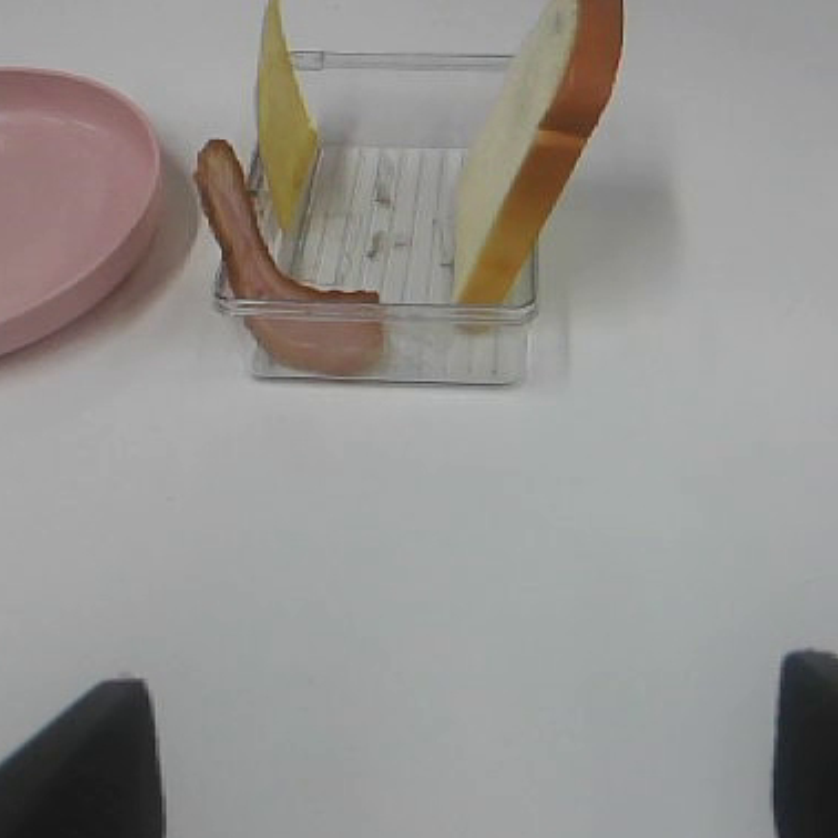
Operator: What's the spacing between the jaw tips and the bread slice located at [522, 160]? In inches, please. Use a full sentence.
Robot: The Euclidean distance from the gripper fingertips to the bread slice located at [522, 160] is 13.6 inches.
